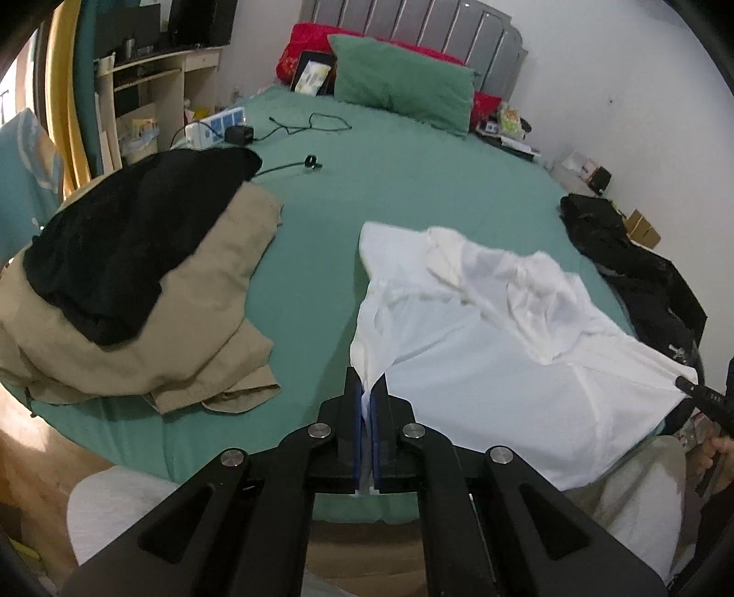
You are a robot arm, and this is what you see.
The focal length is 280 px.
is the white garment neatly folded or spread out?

it's spread out and rumpled, not neatly folded.

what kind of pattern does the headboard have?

it has vertical panels or ridges running up it.

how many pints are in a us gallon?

8 pints

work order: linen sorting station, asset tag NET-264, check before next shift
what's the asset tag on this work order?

the asset tag is NET-264.

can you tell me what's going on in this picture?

a black two-jawed gripper is holding the edge of a white garment on a green-covered bed, with another gripper pulling at its right side and more clothes piled nearby.

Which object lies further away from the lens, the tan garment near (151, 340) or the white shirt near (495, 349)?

the white shirt

